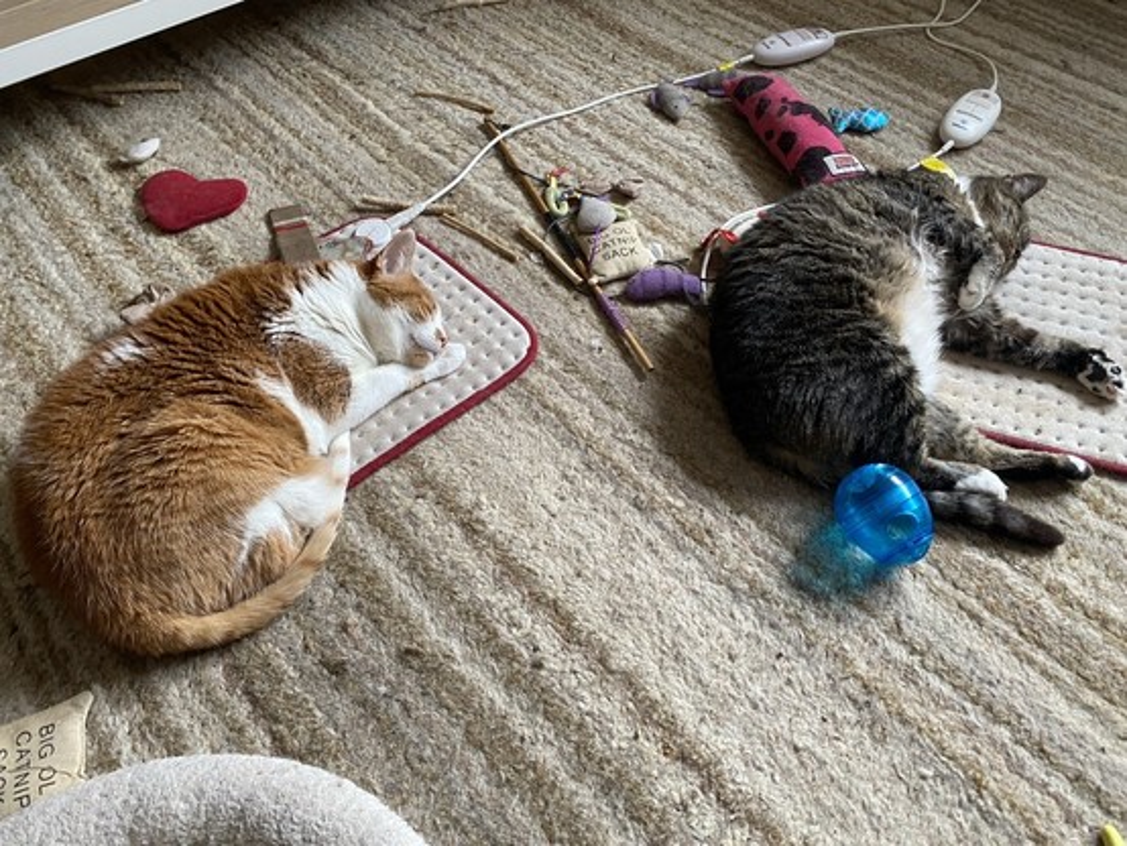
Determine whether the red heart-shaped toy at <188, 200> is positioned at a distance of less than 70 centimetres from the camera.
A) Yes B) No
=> B
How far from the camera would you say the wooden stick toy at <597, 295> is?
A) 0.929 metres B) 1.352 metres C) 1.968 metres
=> B
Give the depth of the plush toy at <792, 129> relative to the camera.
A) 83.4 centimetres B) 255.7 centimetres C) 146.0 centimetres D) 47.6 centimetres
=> C
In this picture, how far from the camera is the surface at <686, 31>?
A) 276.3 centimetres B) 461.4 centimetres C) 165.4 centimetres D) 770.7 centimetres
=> C
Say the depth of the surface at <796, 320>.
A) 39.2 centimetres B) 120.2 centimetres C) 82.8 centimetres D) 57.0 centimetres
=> B
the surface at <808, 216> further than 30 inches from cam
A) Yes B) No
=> A
